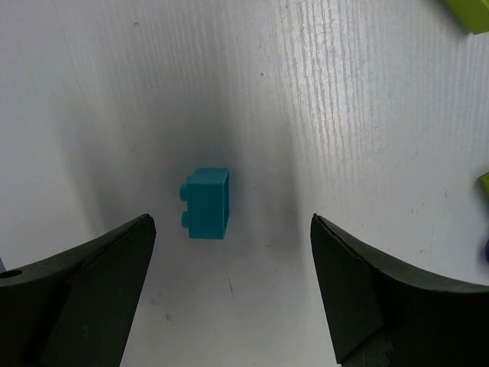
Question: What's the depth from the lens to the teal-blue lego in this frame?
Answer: around 15.3cm

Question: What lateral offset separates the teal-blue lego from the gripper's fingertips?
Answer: 1.4cm to the left

